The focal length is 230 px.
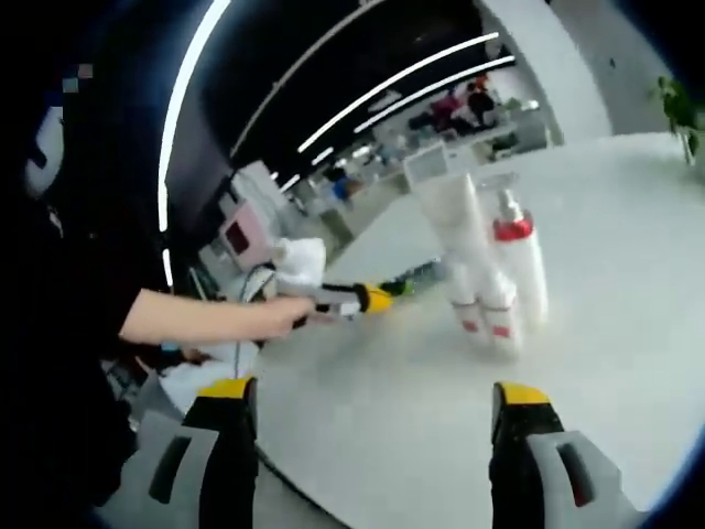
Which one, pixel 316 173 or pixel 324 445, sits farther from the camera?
pixel 316 173

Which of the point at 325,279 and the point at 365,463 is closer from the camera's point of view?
the point at 365,463

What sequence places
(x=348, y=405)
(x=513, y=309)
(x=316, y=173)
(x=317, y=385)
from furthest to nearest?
1. (x=316, y=173)
2. (x=317, y=385)
3. (x=348, y=405)
4. (x=513, y=309)

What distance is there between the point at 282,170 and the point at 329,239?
100.11 inches

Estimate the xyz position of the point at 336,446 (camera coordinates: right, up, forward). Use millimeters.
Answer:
(-36, -205, 224)

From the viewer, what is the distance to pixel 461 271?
0.19 meters

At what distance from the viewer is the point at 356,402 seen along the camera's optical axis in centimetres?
27.3

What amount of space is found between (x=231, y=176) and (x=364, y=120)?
473.7cm

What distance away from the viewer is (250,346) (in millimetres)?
544

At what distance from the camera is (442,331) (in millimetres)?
297

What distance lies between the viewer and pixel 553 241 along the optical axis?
0.29 m

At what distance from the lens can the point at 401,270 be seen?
1.664 ft

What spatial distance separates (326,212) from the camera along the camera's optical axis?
11.155 ft

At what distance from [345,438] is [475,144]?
8.319ft

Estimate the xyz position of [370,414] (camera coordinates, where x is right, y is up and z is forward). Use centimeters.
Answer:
(0.5, -16.7, 24.6)

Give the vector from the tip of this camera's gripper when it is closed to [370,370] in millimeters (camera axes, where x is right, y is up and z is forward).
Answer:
(-6, -78, 182)

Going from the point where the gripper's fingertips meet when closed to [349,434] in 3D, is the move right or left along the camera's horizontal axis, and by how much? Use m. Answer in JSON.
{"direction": "left", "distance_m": 0.032}

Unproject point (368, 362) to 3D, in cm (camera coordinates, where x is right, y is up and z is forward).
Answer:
(0.3, -12.7, 32.9)

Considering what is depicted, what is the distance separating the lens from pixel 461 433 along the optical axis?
16.9 cm

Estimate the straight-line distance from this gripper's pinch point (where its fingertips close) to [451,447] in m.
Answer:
0.13

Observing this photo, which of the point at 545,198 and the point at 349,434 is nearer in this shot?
the point at 349,434

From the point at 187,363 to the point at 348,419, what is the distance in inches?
20.48

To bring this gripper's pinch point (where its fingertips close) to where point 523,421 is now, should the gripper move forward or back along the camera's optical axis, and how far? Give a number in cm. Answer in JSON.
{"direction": "back", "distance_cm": 7.0}

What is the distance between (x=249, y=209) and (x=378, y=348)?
638 mm

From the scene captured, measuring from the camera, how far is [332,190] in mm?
3075

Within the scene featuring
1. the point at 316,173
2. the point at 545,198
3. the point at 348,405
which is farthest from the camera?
the point at 316,173

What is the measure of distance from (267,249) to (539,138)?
2145 mm
